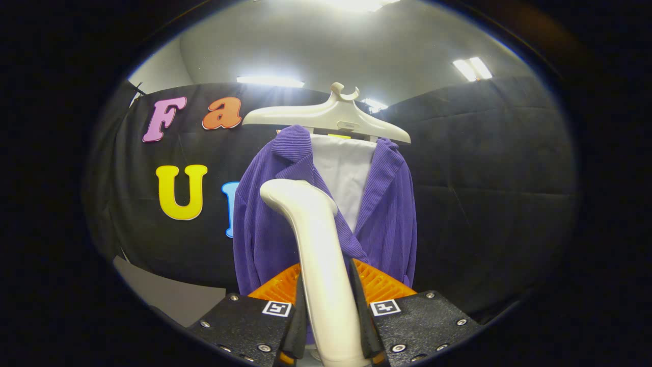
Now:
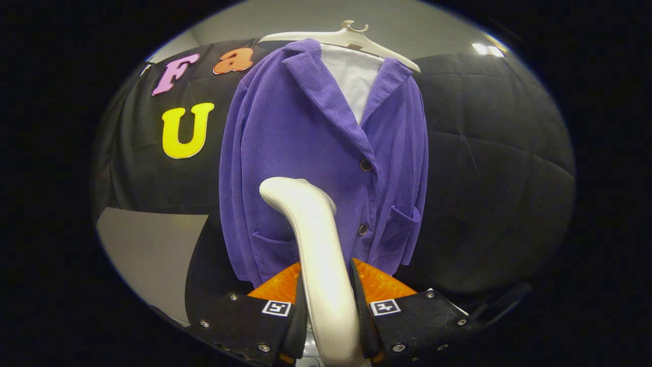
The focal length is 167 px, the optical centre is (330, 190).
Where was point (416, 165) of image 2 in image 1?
[405, 248]
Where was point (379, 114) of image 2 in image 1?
[371, 220]
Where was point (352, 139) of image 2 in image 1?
[349, 254]
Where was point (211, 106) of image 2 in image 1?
[204, 169]
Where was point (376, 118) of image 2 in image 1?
[369, 224]
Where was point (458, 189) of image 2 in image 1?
[449, 238]
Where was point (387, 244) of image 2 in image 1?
hidden
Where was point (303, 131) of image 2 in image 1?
hidden
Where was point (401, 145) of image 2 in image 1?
[391, 240]
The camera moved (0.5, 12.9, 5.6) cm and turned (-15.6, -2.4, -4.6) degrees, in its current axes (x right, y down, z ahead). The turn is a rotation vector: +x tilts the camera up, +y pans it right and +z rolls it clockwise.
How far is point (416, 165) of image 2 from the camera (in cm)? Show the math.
Same point in image 1: (405, 248)
Lens distortion: too large to triangulate
Depth by eye ≈ 29.9 cm
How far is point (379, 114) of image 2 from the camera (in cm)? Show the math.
Same point in image 1: (371, 220)
Lens distortion: too large to triangulate
Depth by eye ≈ 24.1 cm
